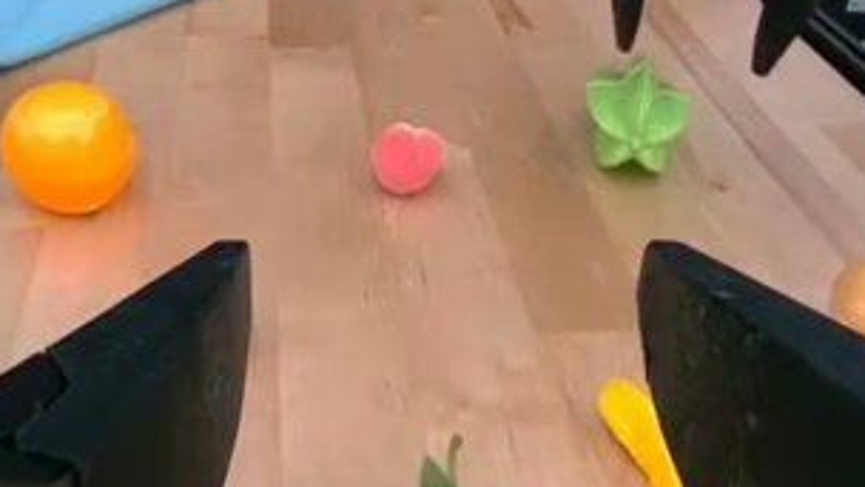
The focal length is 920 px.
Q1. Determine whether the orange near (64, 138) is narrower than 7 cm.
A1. yes

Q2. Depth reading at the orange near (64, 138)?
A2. Roughly 37.2 cm from the viewpoint.

